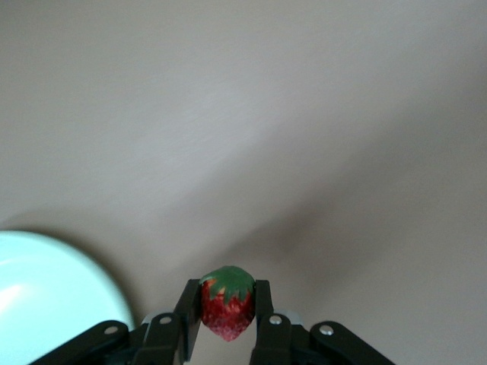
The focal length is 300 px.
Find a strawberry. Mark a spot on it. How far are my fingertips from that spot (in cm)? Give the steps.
Where the fingertips would meet: at (227, 297), depth: about 16.4 cm
Strawberry: at (226, 310), depth: about 14.0 cm
Ahead = object depth - fingertip depth = 14.0 - 16.4 = -2.4 cm
Right of the fingertips: about 0.1 cm
Down from the fingertips: about -0.3 cm
Distance = sqrt(ahead^2 + right^2 + down^2) = sqrt((-2.4)^2 + 0.1^2 + (-0.3)^2) = 2.4 cm
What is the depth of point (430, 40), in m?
0.250
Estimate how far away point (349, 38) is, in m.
0.249
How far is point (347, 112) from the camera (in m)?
0.255
